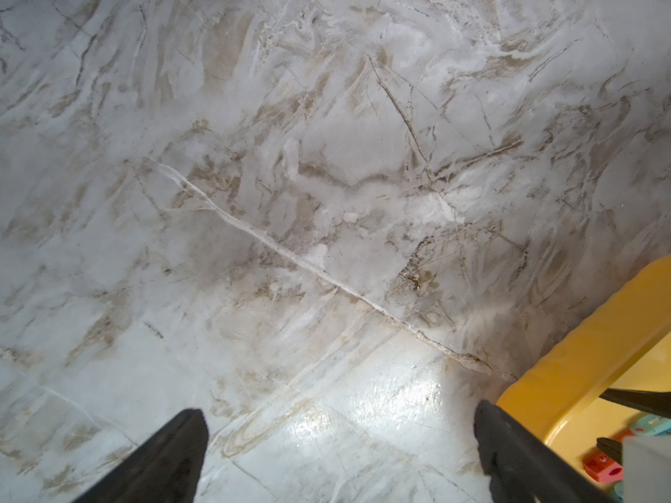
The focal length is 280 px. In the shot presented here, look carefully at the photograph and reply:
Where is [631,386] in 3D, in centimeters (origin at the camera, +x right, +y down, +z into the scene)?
(24.1, 10.3, 22.1)

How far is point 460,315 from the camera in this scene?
218 millimetres

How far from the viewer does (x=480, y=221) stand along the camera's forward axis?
22.0cm

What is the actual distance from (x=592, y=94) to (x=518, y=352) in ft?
0.670

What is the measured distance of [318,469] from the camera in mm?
211

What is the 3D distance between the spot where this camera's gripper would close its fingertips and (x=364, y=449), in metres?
0.149

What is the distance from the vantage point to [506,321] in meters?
0.219

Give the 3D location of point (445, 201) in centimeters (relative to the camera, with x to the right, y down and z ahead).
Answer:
(8.6, -3.6, 21.9)

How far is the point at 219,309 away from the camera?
0.211 metres

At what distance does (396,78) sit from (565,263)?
19.2 centimetres

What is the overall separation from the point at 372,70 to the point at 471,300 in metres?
0.183

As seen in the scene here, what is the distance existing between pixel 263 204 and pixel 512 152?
198mm

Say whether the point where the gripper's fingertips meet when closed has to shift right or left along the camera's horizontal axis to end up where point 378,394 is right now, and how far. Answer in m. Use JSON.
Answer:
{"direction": "right", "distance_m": 0.031}

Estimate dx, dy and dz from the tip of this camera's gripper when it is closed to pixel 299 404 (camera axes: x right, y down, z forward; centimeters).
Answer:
(-2.9, 5.5, 11.7)

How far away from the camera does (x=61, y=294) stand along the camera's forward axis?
0.207m

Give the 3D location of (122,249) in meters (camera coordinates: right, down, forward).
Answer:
(-0.154, -0.001, 0.209)

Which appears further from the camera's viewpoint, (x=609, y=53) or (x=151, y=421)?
(x=609, y=53)

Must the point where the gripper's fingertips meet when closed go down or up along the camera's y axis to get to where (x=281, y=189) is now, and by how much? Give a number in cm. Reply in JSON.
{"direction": "up", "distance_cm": 9.6}

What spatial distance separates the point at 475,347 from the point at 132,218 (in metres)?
0.274

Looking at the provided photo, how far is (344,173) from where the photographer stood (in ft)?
0.711

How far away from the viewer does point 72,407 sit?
205 millimetres

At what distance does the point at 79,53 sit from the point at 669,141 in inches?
18.15

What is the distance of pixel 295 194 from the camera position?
21.5 cm
